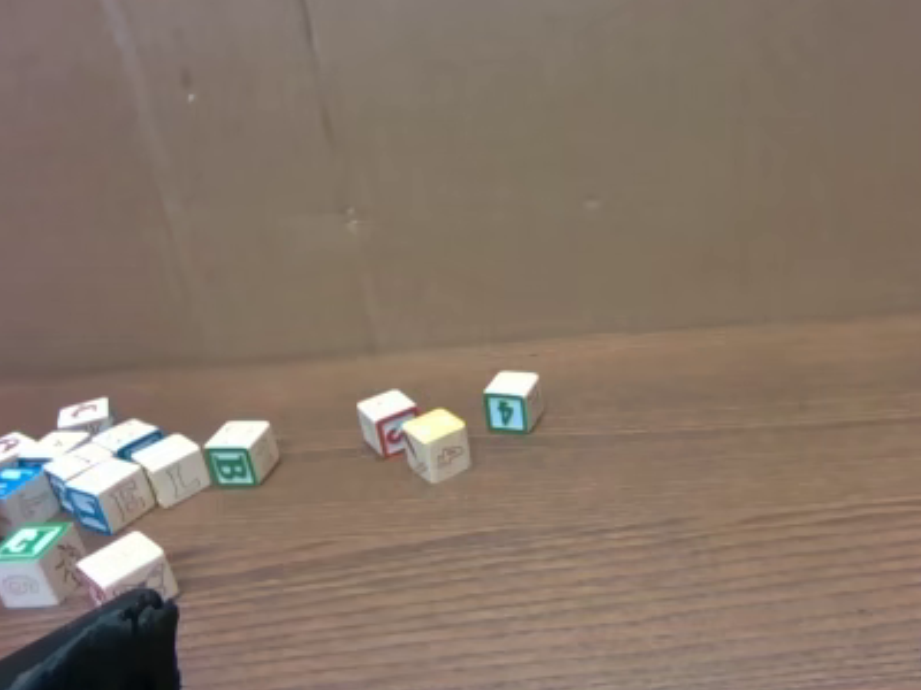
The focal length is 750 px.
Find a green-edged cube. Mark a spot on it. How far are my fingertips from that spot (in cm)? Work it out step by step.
Where the fingertips would meet: at (569, 632), depth ≈ 9.5 cm
Green-edged cube: at (514, 392), depth ≈ 49.0 cm
Ahead = object depth - fingertip depth = 49.0 - 9.5 = 39.5 cm
Right of the fingertips ≈ -3.7 cm
Down from the fingertips ≈ -1.2 cm
Straight-line distance = √(ahead² + right² + down²) = √(39.5² + (-3.7)² + (-1.2)²) = 39.7 cm
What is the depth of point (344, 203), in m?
0.588
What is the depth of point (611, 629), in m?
0.338
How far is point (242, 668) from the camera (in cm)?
33.3
